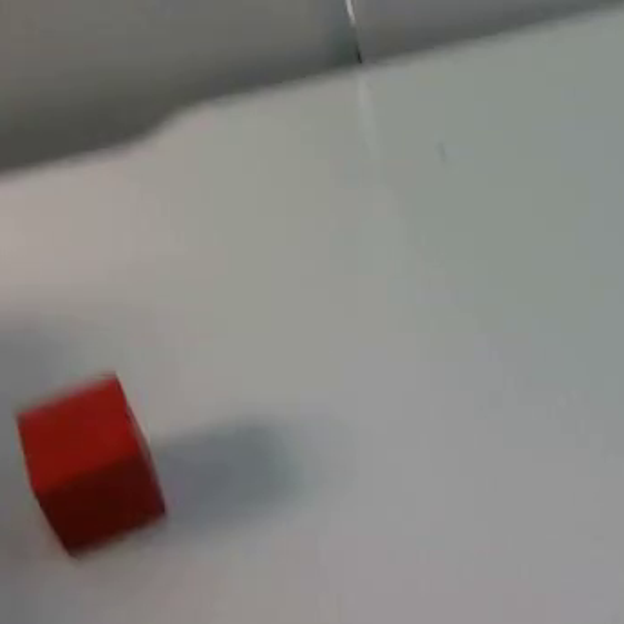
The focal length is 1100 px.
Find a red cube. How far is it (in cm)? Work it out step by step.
Location: (85, 449)
Edge pixels: (60, 399), (118, 533)
Apparent span = √((118 - 60)² + (533 - 399)²) = 146 px
Physical span ≈ 6.9 cm
Distance = focal length · physical span / apparent span = 1100 · 6.9 / 146 = 52.0 cm
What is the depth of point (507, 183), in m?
0.693
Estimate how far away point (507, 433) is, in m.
0.549
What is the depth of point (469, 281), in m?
0.632
